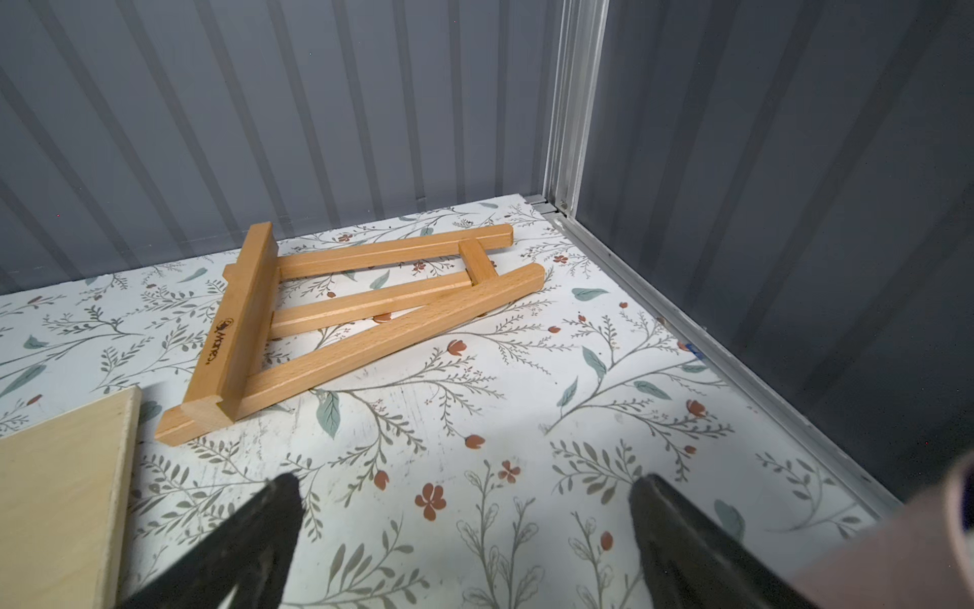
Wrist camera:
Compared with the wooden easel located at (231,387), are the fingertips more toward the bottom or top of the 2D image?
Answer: Bottom.
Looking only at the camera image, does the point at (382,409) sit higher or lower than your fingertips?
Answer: Higher.
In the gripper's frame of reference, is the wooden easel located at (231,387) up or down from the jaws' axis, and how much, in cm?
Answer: 4.6cm down.
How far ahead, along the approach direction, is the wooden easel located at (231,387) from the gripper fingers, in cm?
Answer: 9.4cm.
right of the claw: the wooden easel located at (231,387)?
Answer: No.
